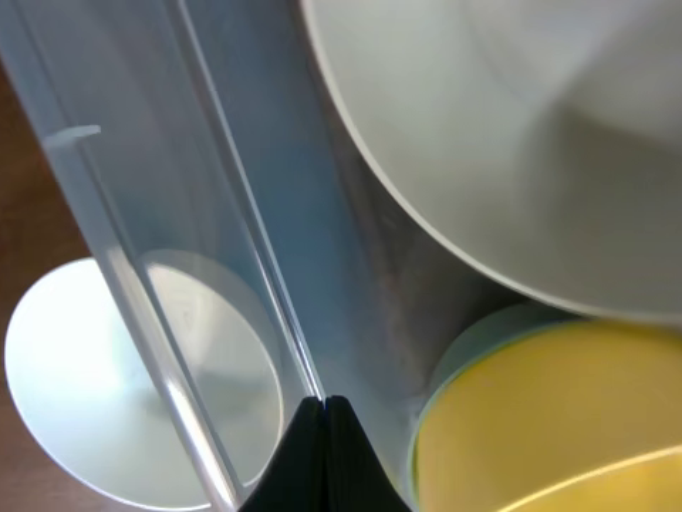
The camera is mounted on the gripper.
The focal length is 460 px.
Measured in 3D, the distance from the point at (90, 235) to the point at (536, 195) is 19.7cm.
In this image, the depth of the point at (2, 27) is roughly 19.5cm.
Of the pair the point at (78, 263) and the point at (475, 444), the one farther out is the point at (78, 263).
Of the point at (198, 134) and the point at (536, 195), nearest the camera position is the point at (536, 195).
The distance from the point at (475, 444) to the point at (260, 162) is 13.6cm.
